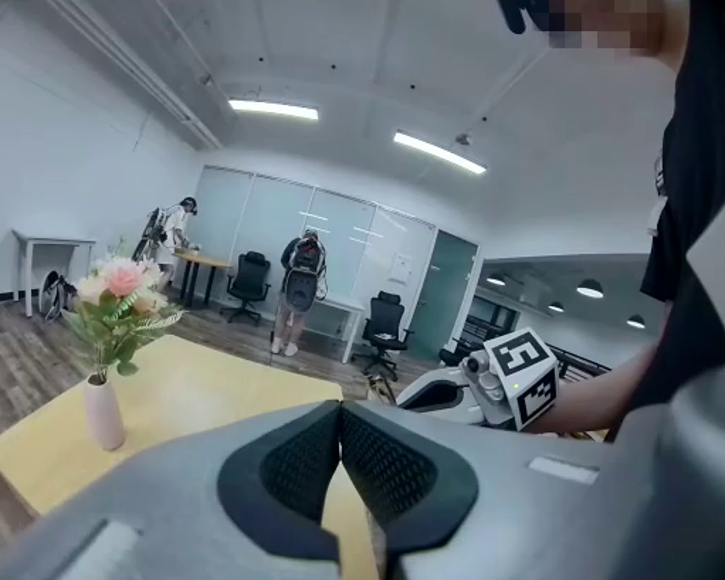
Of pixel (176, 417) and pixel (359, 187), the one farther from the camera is pixel (359, 187).
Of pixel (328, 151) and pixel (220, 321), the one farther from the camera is pixel (328, 151).
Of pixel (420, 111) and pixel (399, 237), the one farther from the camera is pixel (399, 237).
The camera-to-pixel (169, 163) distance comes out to 2.4 m.
